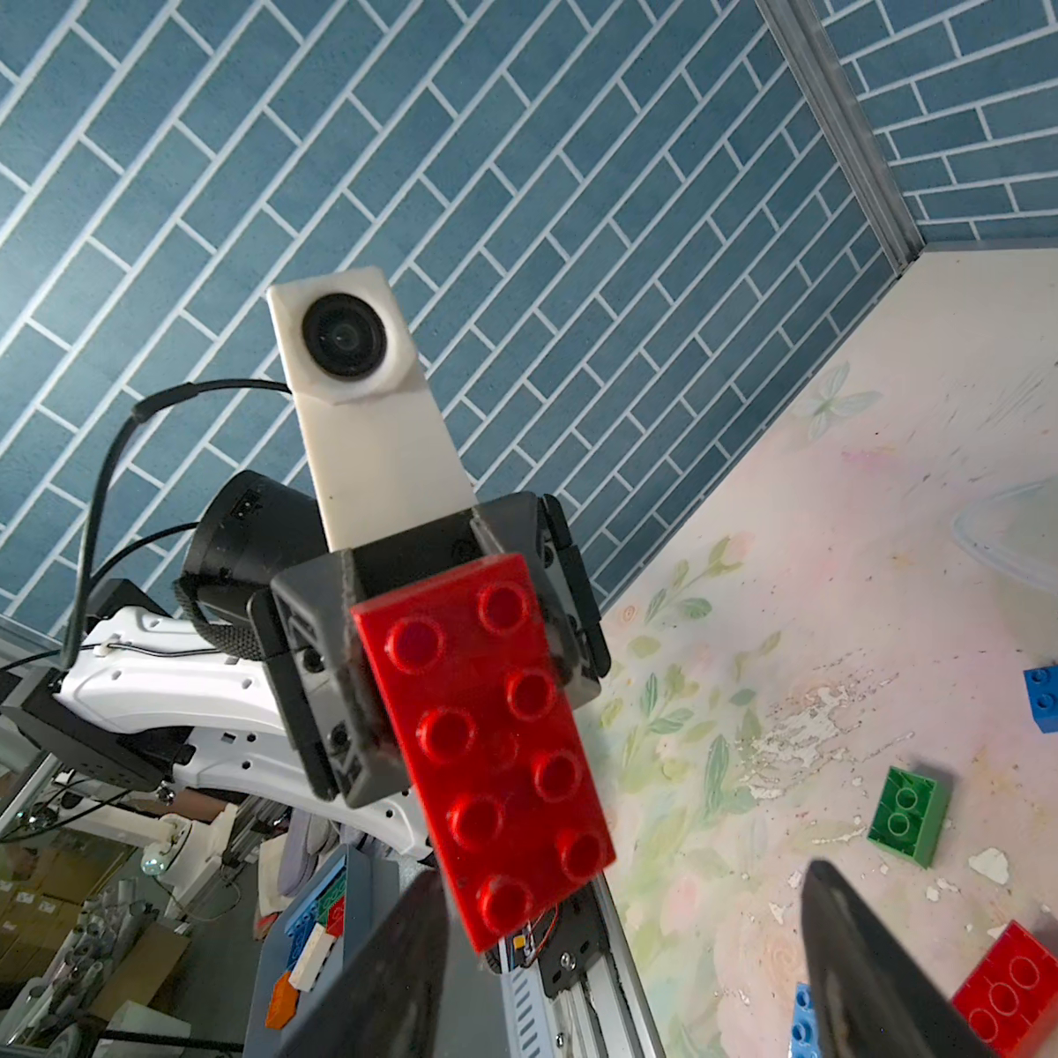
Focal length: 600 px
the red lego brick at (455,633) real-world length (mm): 59
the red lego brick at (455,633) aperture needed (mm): 29
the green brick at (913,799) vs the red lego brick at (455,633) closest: red lego brick
